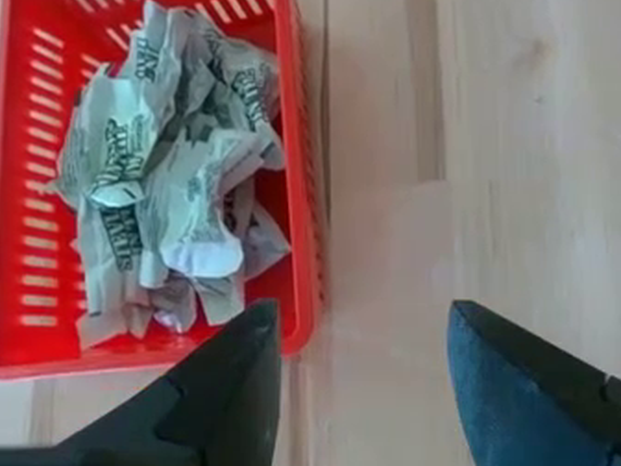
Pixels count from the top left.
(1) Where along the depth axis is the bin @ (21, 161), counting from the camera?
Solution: 21.5 cm
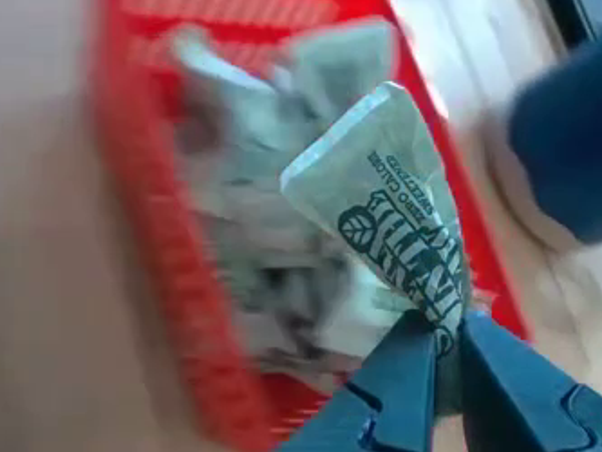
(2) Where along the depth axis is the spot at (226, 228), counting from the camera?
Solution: 17.9 cm
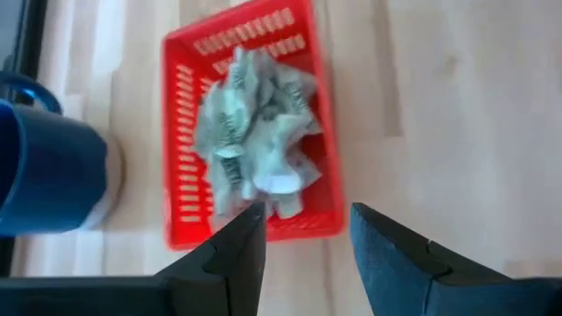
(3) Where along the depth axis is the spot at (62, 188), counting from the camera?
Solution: 22.9 cm
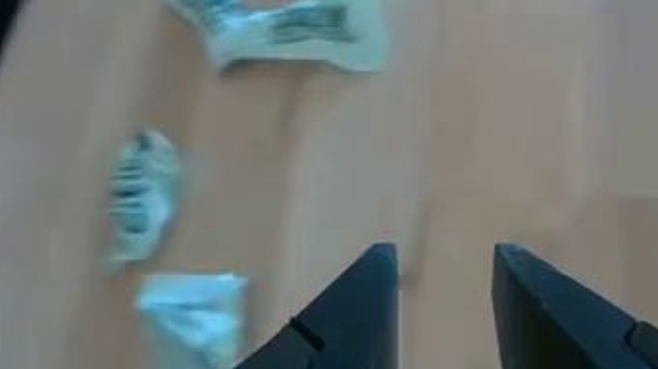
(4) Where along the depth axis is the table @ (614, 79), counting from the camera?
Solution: 19.7 cm
